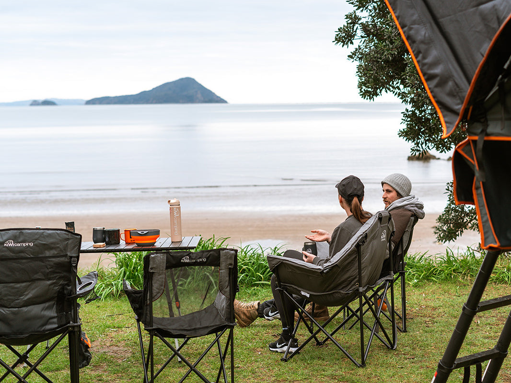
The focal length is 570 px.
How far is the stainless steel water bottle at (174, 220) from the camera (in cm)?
477.7
